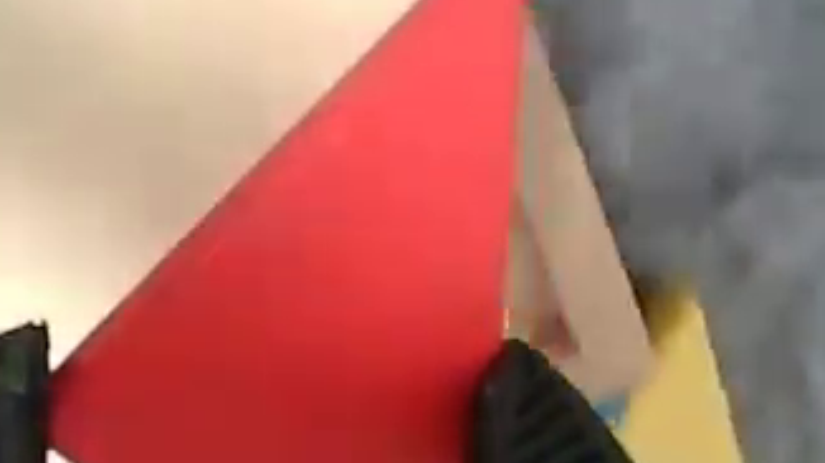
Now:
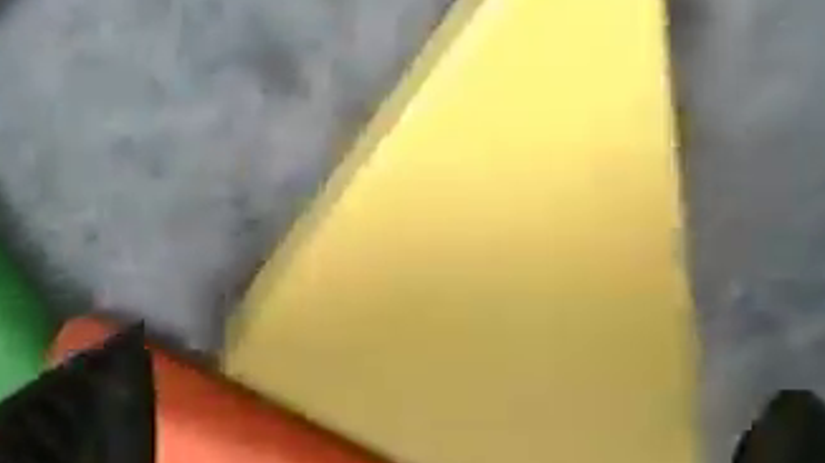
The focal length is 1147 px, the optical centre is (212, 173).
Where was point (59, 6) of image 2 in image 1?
out of view
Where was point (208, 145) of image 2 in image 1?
out of view
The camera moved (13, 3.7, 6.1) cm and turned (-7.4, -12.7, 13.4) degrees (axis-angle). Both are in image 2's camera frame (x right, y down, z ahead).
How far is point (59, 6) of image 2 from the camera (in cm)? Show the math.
Match in image 1: out of view, so can't triangulate
Depth by eye ≈ 12.1 cm
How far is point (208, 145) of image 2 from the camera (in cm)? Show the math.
Match in image 1: out of view, so can't triangulate
Depth by eye ≈ 12.8 cm
